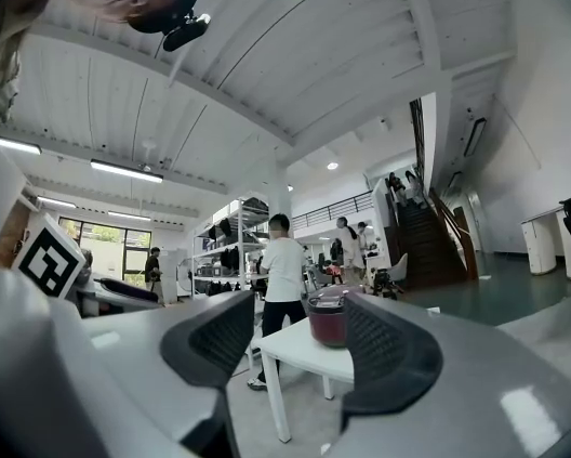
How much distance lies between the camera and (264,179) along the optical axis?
2.551m

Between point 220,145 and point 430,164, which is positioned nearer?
point 220,145

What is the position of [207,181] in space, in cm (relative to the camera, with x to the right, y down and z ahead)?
(-159.7, -93.5, 304.8)

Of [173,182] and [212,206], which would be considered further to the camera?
[212,206]

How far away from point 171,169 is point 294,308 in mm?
2976

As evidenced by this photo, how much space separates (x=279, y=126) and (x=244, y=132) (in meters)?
0.479

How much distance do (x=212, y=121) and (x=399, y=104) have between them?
2.224 meters

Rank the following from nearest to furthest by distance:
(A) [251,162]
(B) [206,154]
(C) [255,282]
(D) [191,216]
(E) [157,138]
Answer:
(E) [157,138] → (B) [206,154] → (A) [251,162] → (C) [255,282] → (D) [191,216]

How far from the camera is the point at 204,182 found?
9.884 ft

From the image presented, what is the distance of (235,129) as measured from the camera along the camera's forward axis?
1875 mm

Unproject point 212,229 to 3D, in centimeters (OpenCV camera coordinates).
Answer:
(-110.1, 1.2, 236.5)

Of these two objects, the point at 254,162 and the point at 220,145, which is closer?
the point at 220,145

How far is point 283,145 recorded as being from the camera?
2051 millimetres

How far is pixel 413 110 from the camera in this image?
235.6cm

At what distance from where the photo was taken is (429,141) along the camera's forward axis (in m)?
2.059

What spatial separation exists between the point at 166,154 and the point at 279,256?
2368 millimetres

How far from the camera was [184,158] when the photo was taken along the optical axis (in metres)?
2.290

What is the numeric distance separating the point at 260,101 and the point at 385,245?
309.3 centimetres

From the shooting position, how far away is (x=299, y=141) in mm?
2015

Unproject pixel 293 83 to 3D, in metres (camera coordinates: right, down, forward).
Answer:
(0.059, -1.484, 1.299)

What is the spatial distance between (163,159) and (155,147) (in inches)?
12.29

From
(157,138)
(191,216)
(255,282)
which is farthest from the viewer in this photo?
(191,216)

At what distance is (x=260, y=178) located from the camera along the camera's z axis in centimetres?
264.4
